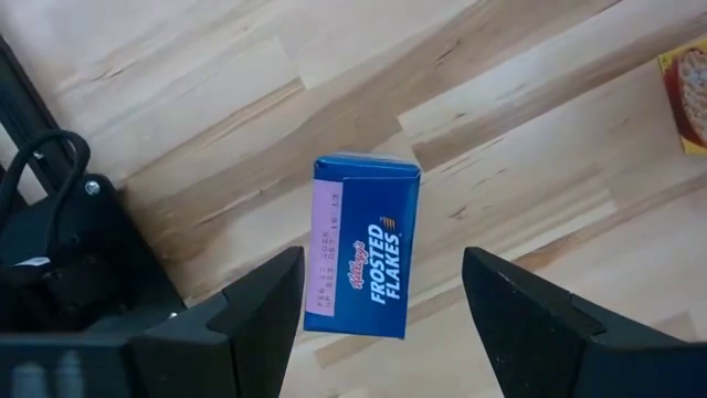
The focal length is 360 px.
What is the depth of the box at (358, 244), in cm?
14.8
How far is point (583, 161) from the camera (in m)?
0.257
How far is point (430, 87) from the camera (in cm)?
25.0
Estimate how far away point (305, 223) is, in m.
0.267
